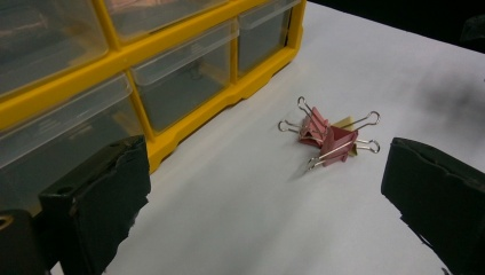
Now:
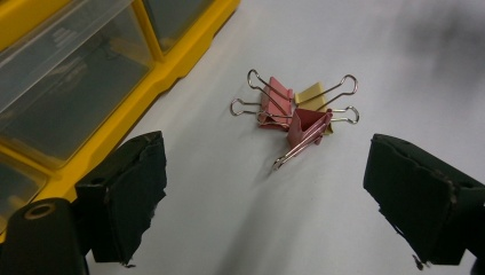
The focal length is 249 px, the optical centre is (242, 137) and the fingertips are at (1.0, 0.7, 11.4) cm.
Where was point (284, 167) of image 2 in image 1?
[314, 172]
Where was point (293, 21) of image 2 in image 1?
[334, 75]
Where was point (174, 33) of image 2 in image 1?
[245, 68]
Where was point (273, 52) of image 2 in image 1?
[317, 93]
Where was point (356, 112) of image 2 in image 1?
[377, 145]
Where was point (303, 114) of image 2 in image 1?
[336, 130]
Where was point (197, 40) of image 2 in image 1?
[261, 75]
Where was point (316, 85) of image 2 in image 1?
[347, 118]
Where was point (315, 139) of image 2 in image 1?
[342, 154]
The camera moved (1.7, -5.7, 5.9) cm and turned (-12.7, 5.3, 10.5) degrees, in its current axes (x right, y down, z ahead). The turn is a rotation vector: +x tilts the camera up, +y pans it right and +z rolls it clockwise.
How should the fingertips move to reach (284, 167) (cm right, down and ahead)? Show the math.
Same point in image 1: (314, 172)
Lens distortion: small
With the camera's turn undone = (314, 172) rotated by (12.7, -5.3, -10.5) degrees = (290, 105)
Shift in y = 105 - 167 = -62 px
Pixels from centre = 105 - 137 = -32 px
Depth = (focal length × move down - pixels from centre × move ahead) / shift = (249 × (-5.7) - (-32) × 5.9) / (-62) = (-1419.3 - (-188.8)) / (-62) = -1230.5 / (-62) = 19.8 cm
Right of the camera = (x - centre x) × depth / focal length = (284 - 242) × 19.8 / 249 = 3.3 cm
Down from the camera = (y - centre y) × depth / focal length = (167 - 137) × 19.8 / 249 = 2.4 cm
From the fingertips = (right, down, depth) - fingertips = (3.3, 2.4, 19.8) - (1.0, 0.7, 11.4) = (2.3, 1.7, 8.4) cm
Is that point where the fingertips would close? no
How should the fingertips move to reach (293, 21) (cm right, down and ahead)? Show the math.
Same point in image 1: (334, 75)
Lens distortion: small
With the camera's turn undone = (334, 75) rotated by (12.7, -5.3, -10.5) degrees = (297, 0)
Shift in y = 0 - 21 = -21 px
Pixels from centre = 0 - 137 = -137 px
Depth = (focal length × move down - pixels from centre × move ahead) / shift = (249 × (-5.7) - (-137) × 5.9) / (-21) = (-1419.3 - (-808.3)) / (-21) = -611 / (-21) = 29.1 cm
Right of the camera = (x - centre x) × depth / focal length = (293 - 242) × 29.1 / 249 = 6.0 cm
Down from the camera = (y - centre y) × depth / focal length = (21 - 137) × 29.1 / 249 = -13.6 cm
From the fingertips = (right, down, depth) - fingertips = (6.0, -13.6, 29.1) - (1.0, 0.7, 11.4) = (5.0, -14.3, 17.7) cm
Is that point where the fingertips would close? no
